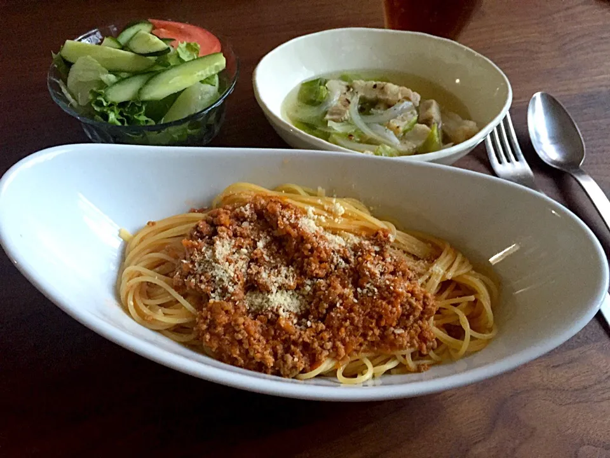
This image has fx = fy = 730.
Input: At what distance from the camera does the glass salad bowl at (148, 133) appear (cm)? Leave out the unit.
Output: 40
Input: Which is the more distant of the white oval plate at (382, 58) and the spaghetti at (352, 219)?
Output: white oval plate
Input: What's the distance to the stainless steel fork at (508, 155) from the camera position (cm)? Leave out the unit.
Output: 43
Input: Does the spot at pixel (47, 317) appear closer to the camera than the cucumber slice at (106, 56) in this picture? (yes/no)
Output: yes
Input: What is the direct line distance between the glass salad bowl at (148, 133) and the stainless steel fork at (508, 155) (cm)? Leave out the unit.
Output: 21
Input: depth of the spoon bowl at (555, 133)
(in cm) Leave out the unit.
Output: 44
